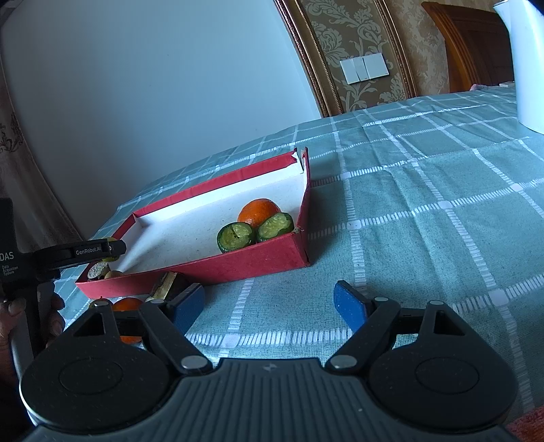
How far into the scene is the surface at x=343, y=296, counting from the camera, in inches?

4.6 inches

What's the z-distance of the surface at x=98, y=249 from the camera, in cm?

21.3 centimetres

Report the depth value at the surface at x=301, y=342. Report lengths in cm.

14.1 centimetres

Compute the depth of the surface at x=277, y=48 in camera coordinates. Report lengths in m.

0.730 metres

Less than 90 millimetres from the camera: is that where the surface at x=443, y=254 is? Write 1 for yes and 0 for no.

0

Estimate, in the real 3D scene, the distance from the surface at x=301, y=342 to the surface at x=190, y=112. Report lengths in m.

0.893 metres

